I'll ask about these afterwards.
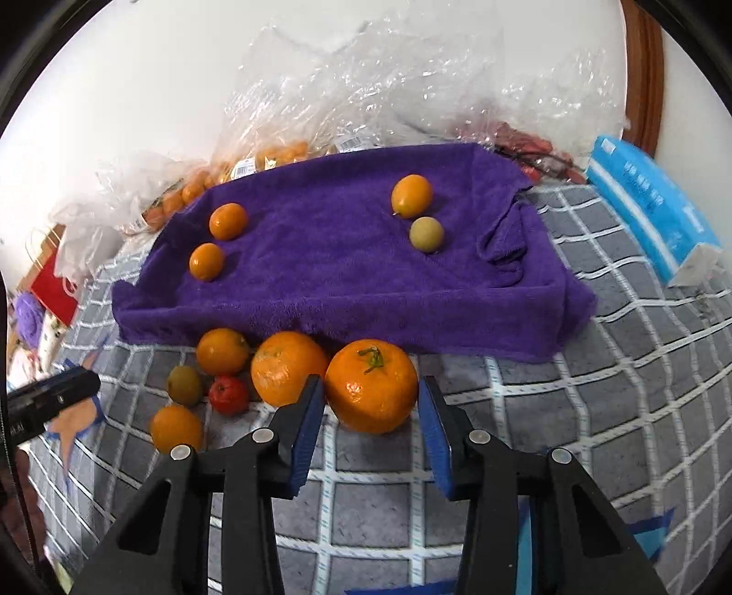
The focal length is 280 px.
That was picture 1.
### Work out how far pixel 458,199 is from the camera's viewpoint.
23.0 centimeters

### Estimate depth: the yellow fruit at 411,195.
20.8 centimeters

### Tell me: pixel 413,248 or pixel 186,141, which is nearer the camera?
pixel 413,248

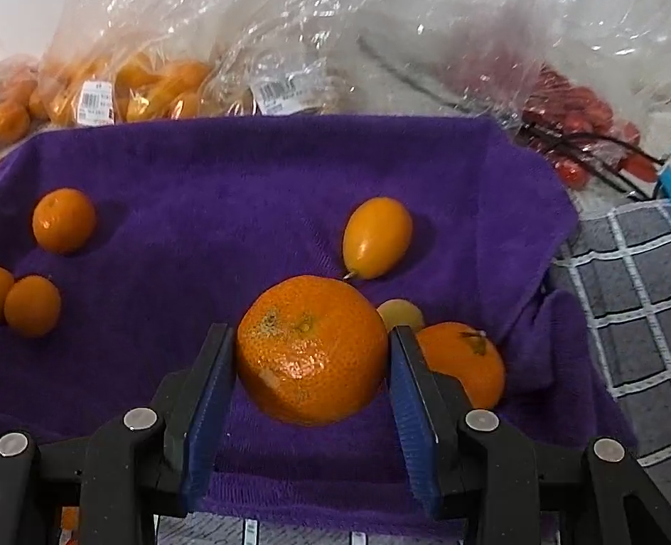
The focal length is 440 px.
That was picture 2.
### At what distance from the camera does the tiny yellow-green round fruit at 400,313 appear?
18.4 centimeters

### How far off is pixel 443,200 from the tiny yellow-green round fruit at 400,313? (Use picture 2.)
9.1 centimeters

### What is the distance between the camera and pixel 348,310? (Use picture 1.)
13.8 centimeters

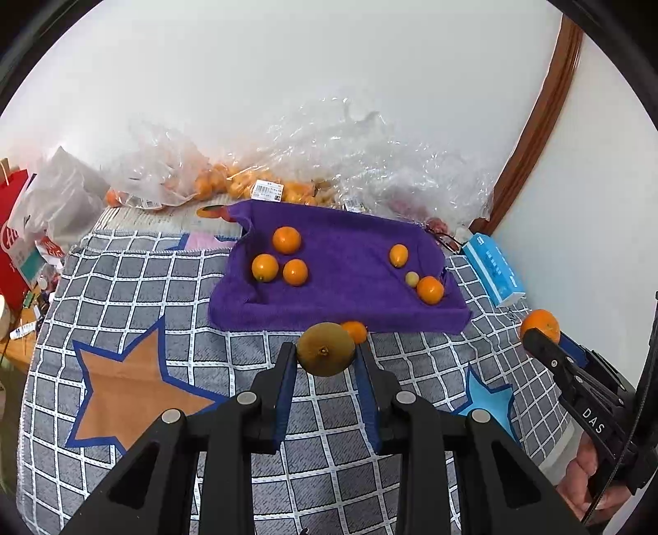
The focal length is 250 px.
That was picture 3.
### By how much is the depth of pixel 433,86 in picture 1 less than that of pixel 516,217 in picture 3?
36.8 centimeters

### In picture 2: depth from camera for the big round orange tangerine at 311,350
10.4 centimeters

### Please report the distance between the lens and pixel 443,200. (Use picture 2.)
24.4 centimeters

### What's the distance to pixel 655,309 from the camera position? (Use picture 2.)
19.5 centimeters

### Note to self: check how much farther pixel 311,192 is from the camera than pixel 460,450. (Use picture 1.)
21.0 centimeters

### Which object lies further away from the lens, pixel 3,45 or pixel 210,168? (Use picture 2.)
pixel 3,45

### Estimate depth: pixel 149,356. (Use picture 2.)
19.5 centimeters

